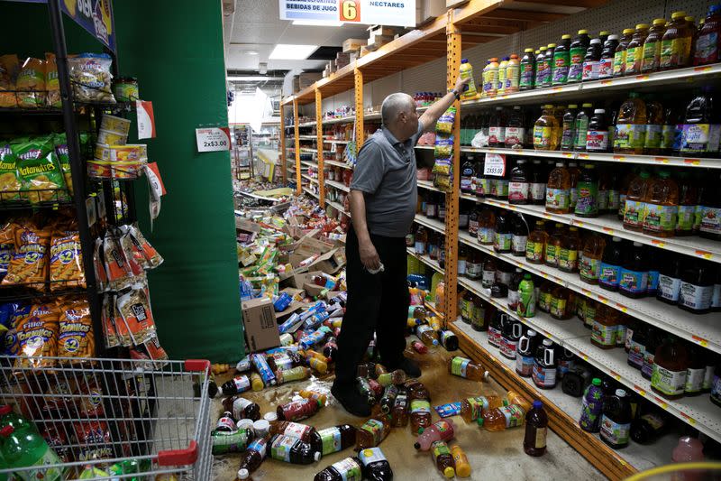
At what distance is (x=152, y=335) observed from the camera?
2.35 metres

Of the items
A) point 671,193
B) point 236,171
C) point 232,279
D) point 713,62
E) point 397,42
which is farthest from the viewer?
point 236,171

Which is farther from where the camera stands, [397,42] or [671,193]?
[397,42]

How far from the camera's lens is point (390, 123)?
299 cm

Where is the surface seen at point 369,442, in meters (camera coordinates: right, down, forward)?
(0.05, 1.21, 2.73)

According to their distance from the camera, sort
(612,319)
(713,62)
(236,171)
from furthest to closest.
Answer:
1. (236,171)
2. (612,319)
3. (713,62)

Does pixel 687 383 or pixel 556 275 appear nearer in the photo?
pixel 687 383

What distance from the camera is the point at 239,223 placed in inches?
241

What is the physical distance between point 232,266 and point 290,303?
116 centimetres

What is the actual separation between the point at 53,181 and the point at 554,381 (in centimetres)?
315

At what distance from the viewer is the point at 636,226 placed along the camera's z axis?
2.34m

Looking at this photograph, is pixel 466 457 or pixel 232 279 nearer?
pixel 466 457

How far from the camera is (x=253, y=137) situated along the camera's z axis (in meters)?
22.9

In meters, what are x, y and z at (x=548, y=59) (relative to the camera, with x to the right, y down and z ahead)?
(1.19, -1.15, 2.88)

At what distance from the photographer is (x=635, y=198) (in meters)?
2.38

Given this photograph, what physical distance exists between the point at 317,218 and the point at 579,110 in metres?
6.63

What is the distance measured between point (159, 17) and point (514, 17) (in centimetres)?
250

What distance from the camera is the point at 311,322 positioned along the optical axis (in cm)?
437

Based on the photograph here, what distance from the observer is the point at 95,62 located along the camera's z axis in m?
2.12

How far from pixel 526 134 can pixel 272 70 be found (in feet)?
47.0

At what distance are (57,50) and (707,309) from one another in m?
3.16

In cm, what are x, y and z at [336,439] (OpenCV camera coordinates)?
(-14, 118, 270)

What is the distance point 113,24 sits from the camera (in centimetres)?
271
